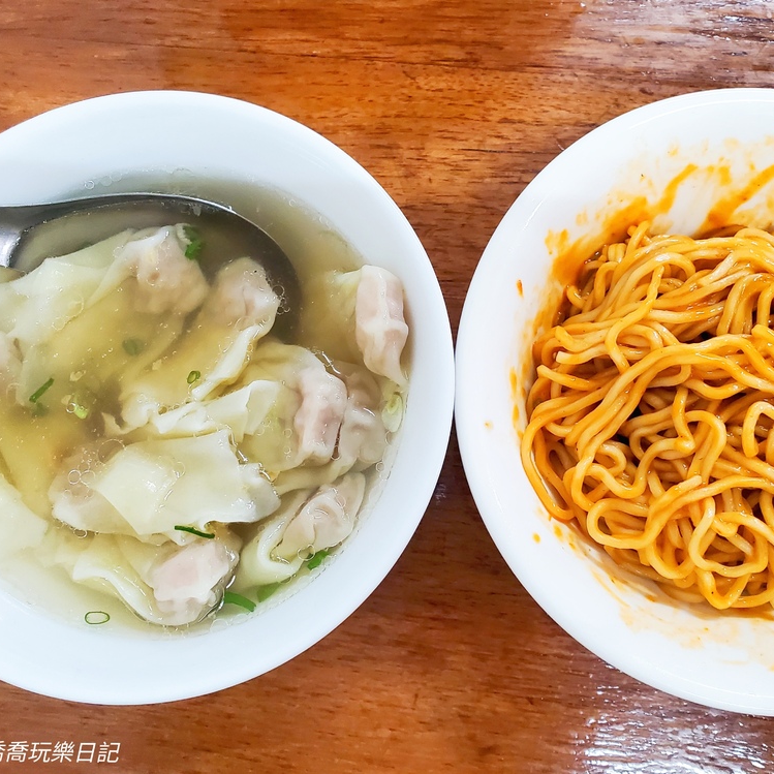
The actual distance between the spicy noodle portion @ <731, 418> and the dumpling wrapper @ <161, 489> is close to 173 millimeters.
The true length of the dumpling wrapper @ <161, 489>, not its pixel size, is 65 millimeters.
